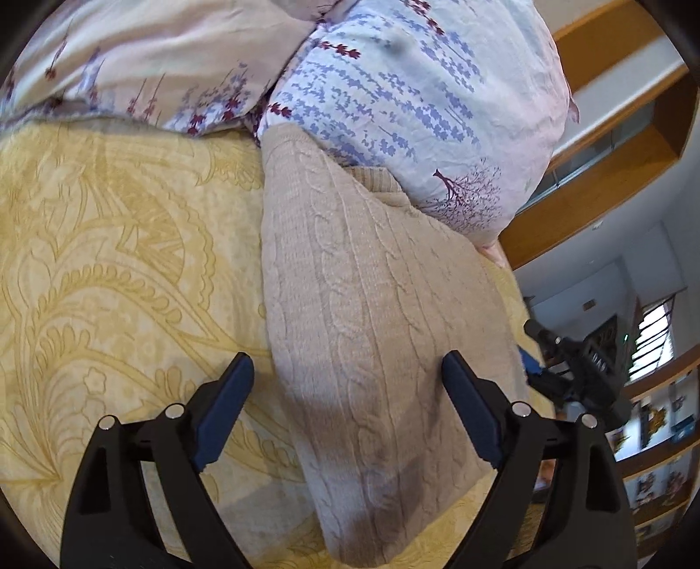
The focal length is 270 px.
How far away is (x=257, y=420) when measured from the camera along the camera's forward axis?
109 millimetres

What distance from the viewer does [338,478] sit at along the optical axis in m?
0.084

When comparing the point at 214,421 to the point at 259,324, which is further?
the point at 259,324

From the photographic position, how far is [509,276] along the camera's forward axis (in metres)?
0.491

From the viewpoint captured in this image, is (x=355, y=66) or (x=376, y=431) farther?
(x=355, y=66)

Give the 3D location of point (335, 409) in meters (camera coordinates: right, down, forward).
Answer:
(-0.005, 0.046, 0.093)

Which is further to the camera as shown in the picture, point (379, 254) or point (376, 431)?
point (379, 254)

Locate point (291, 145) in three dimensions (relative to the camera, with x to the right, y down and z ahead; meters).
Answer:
(-0.036, -0.088, 0.150)

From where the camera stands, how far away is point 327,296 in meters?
0.110

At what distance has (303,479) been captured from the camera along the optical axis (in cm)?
10.6

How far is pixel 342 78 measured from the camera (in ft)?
0.504

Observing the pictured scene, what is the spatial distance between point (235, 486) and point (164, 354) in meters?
0.066

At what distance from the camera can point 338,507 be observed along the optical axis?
0.265 ft

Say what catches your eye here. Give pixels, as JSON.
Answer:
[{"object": "folded beige cable-knit sweater", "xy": [372, 315]}]

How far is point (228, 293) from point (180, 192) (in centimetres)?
7.0

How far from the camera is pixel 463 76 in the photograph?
0.166 metres

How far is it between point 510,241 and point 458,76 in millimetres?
1630

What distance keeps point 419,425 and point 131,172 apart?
0.204 metres
